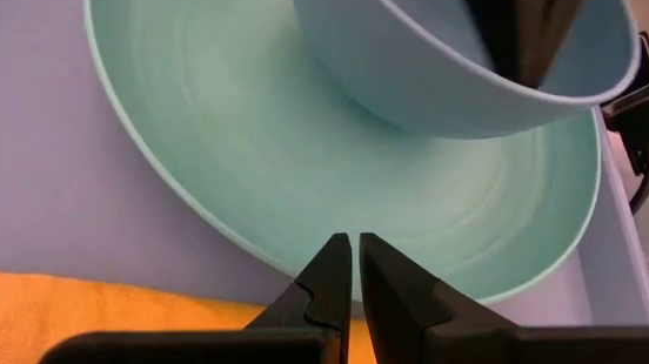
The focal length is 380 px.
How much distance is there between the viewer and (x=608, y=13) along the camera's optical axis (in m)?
0.155

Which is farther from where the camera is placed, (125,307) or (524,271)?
(524,271)

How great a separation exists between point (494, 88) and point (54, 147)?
0.494 feet

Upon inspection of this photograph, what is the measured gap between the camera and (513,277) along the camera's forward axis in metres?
0.165

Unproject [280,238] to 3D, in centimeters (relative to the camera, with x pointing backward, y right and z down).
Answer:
(-15.2, -1.8, 2.3)

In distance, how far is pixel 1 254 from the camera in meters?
0.119

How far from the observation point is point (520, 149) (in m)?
0.218

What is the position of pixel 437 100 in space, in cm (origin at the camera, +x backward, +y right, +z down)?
(-11.7, 3.5, -2.5)

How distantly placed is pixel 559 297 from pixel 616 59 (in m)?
0.122

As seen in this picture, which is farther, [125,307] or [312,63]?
[312,63]

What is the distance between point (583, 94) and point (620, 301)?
0.372ft

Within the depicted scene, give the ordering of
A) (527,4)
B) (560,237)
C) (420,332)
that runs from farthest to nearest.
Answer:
(560,237) → (527,4) → (420,332)

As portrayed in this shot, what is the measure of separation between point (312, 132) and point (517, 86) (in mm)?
98

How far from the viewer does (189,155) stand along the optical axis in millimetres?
150

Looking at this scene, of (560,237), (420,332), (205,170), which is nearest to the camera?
(420,332)

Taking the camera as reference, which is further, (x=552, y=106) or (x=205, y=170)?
(x=205, y=170)

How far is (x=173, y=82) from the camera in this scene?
0.161 m

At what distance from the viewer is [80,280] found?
124 mm

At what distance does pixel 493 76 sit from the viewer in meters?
0.100

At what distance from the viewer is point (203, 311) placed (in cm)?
13.4

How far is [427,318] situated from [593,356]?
0.089ft

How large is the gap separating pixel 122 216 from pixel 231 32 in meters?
0.102

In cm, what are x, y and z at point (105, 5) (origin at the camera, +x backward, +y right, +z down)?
(-14.5, -8.6, -6.9)
